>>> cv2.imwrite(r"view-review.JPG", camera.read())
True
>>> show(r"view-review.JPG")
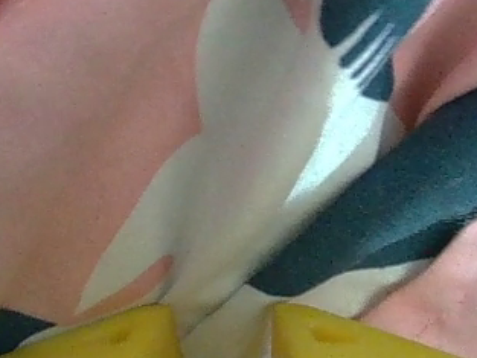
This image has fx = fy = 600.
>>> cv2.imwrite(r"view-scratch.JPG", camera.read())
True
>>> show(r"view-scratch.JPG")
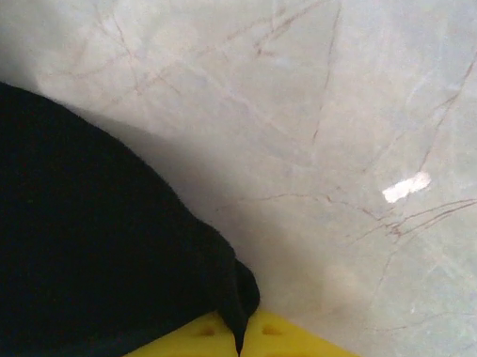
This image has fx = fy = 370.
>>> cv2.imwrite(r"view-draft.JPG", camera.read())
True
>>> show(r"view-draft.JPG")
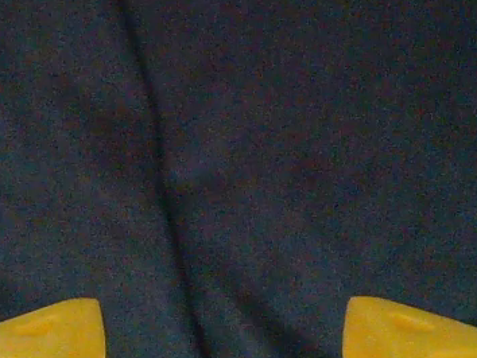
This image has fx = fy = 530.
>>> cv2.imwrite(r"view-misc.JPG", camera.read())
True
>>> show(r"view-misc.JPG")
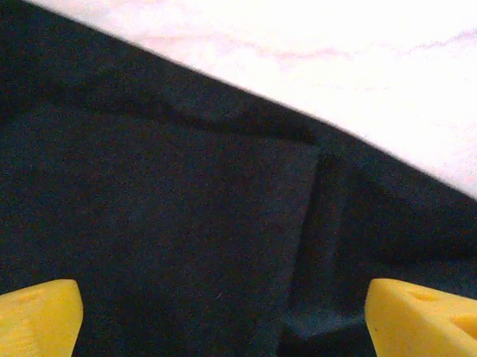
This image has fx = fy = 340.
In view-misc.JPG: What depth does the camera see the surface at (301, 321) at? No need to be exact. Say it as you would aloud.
Thirteen centimetres
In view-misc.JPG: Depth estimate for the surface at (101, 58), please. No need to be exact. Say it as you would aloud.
Twelve centimetres
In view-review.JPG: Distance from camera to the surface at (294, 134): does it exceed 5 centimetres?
Yes
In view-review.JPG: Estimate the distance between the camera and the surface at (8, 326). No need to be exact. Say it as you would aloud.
Seven centimetres
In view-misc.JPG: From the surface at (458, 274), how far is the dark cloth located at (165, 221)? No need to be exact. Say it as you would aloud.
Twelve centimetres
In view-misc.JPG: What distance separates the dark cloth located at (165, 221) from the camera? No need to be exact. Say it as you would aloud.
Twelve centimetres
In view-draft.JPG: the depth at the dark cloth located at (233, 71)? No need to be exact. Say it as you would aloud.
Thirteen centimetres
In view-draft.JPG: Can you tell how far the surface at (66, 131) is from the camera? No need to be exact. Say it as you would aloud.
Fifteen centimetres
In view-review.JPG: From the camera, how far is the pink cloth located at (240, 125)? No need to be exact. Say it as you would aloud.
Eight centimetres
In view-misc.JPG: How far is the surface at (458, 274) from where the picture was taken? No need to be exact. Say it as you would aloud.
Fourteen centimetres
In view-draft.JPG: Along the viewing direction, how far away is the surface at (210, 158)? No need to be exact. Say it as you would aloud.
Fourteen centimetres
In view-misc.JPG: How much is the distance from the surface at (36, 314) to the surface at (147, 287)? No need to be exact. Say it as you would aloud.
Six centimetres
